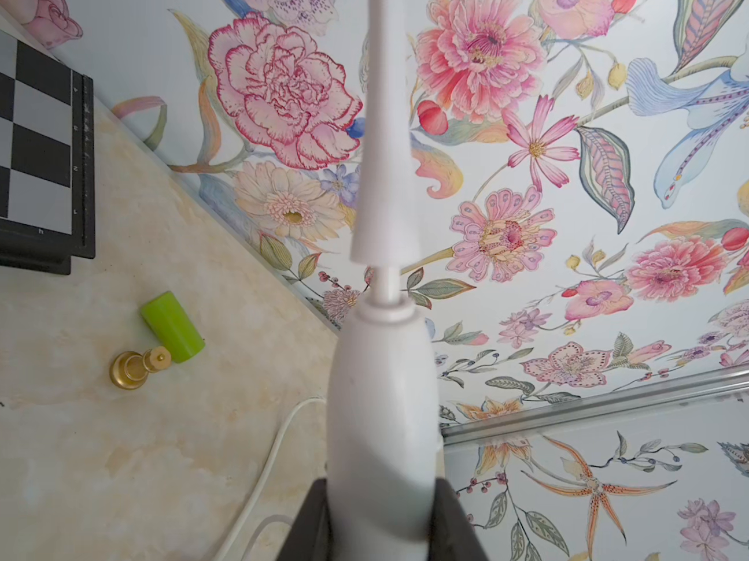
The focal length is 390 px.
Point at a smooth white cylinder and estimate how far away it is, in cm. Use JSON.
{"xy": [382, 400], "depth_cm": 6.8}
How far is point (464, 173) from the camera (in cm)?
44.8
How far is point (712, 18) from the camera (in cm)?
33.5
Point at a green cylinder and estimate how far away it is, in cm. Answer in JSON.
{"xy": [166, 318], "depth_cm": 34.0}
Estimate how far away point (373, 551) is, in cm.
7.5
